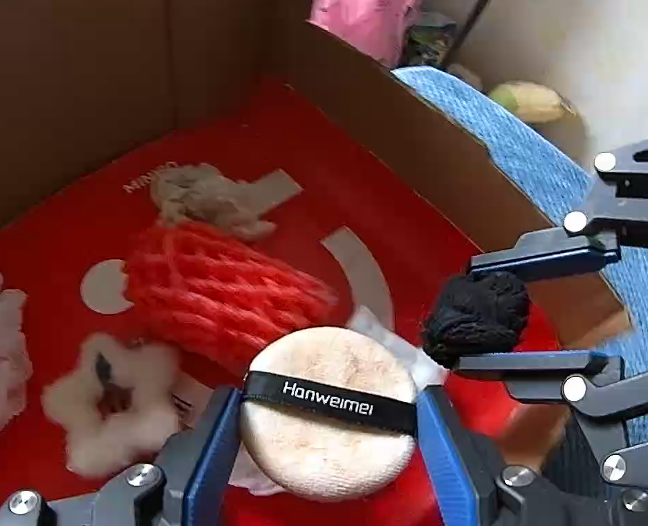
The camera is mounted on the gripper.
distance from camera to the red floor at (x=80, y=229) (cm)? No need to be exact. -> ~20 cm
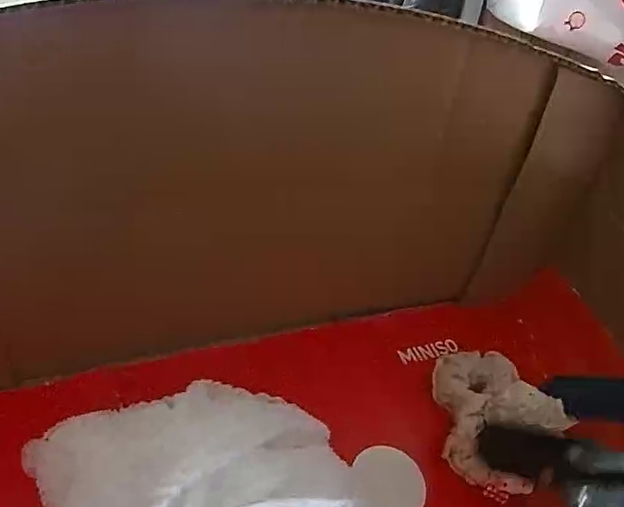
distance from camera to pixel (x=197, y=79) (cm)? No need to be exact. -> ~13 cm
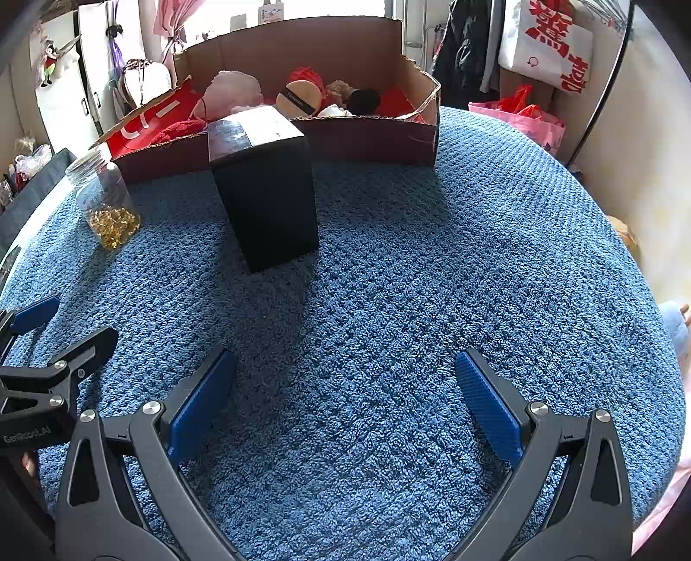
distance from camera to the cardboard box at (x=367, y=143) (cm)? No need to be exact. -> ~18 cm
